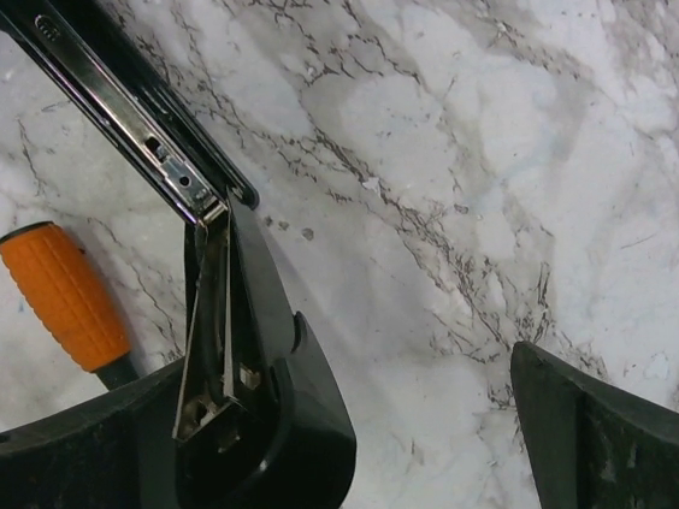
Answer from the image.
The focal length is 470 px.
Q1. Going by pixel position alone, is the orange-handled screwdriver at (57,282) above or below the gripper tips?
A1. In the picture, the orange-handled screwdriver at (57,282) is above the gripper tips.

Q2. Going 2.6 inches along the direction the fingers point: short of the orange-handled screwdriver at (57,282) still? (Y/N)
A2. N

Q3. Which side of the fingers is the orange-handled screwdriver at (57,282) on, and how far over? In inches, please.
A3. Maybe 5.1 inches left.

